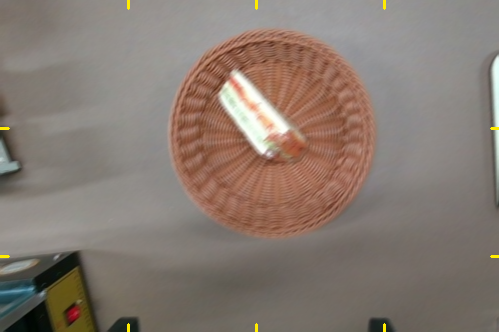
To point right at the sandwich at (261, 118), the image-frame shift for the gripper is up.
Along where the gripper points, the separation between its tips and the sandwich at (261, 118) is 0.401 m.
